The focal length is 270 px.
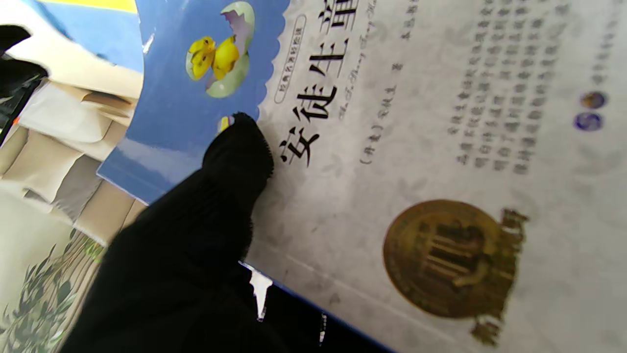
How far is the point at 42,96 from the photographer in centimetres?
89.3

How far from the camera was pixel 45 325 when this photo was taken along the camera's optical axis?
678 mm

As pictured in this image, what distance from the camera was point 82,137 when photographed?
82.3 cm

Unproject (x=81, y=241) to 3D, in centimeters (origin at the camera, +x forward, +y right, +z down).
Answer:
(73.7, -60.9, 16.7)

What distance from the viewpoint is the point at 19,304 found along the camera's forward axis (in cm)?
70.2

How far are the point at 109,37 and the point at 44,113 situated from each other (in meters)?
0.726

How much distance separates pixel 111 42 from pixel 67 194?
0.591 metres

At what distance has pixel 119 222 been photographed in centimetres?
69.9

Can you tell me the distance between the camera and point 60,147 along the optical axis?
835 millimetres

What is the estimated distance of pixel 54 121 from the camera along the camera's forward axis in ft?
2.795

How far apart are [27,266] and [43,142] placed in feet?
1.255

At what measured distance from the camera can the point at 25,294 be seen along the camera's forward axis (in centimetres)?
70.9

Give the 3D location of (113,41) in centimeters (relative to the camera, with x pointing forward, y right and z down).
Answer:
(40.5, -28.6, -21.4)

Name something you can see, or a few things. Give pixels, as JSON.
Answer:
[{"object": "yellow duckling", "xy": [226, 58]}]

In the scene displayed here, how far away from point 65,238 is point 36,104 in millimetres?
493
